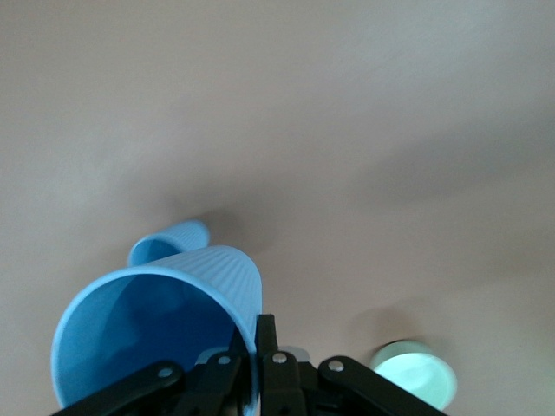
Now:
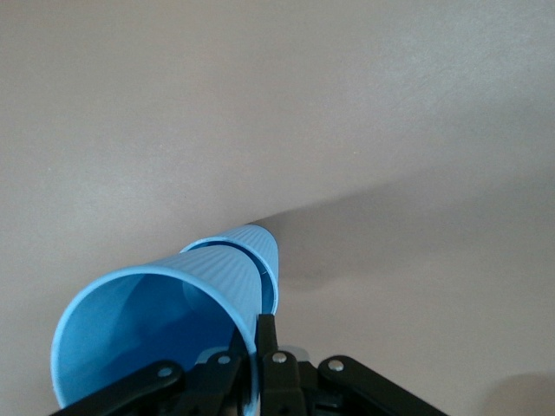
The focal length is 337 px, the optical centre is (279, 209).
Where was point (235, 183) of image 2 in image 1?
[172, 193]
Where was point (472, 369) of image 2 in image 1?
[336, 306]
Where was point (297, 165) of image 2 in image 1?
[210, 180]
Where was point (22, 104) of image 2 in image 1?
[21, 144]
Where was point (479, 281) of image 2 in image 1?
[335, 250]
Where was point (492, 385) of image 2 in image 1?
[350, 315]
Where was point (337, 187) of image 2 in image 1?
[238, 194]
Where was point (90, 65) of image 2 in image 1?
[65, 117]
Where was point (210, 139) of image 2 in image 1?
[152, 165]
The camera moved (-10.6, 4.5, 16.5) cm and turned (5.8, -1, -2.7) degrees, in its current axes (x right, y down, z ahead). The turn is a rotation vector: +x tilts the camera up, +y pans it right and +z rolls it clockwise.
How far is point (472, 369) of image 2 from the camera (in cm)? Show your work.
Same point in image 1: (336, 306)
Lens distortion: small
Without the rotation = (336, 306) rotated by (-5.8, 1, 2.7) degrees = (339, 347)
Disparity in x = 339 - 472 = -133 px
Pixels from centre = 339 - 279 = 60 px
Depth = (focal length · move right - pixels from centre · move ahead) / disparity = (337 · (-10.6) - 60 · 16.5) / (-133) = (-3572.2 - 990) / (-133) = -4562.2 / (-133) = 34.3 cm
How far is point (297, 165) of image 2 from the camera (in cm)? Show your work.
Same point in image 1: (210, 180)
Lens distortion: small
Without the rotation = (210, 180) rotated by (-5.8, 1, 2.7) degrees = (217, 211)
Disparity in x = 217 - 297 = -80 px
Pixels from centre = 217 - 279 = -62 px
Depth = (focal length · move right - pixels from centre · move ahead) / disparity = (337 · (-10.6) - (-62) · 16.5) / (-80) = (-3572.2 - (-1023)) / (-80) = -2549.2 / (-80) = 31.9 cm
